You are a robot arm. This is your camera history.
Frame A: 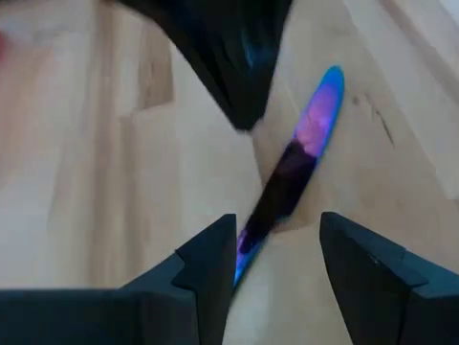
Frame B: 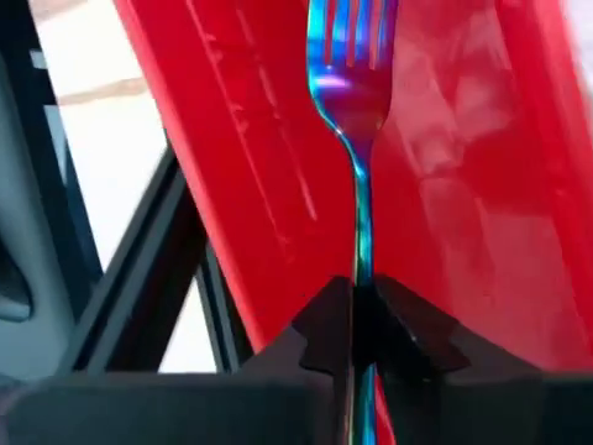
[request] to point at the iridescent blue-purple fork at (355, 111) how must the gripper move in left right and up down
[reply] 4 millimeters left and 48 millimeters up
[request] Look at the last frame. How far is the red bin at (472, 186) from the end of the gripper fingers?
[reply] about 99 millimeters
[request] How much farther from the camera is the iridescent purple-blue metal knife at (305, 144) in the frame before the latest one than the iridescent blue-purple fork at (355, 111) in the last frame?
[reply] 79 millimeters
